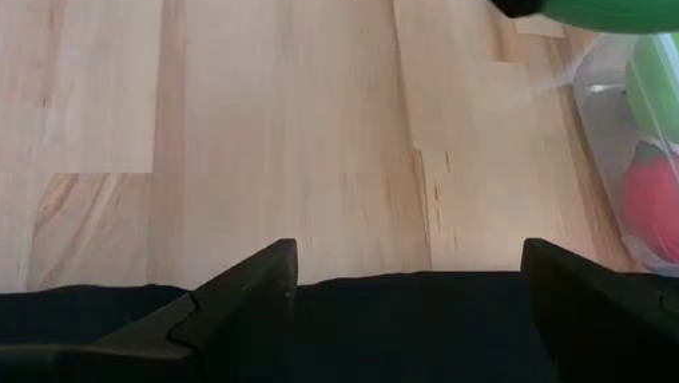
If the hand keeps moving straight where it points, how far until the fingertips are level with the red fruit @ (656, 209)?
122 mm.
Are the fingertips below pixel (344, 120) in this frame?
Yes.
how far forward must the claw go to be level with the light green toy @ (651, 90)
135 mm.
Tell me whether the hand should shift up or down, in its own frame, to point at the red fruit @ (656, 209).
Down.
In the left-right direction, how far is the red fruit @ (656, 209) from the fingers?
143 mm to the right.
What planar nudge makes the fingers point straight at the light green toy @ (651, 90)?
134 mm to the right, 21 mm up.
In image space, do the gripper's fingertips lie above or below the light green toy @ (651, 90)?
Below.
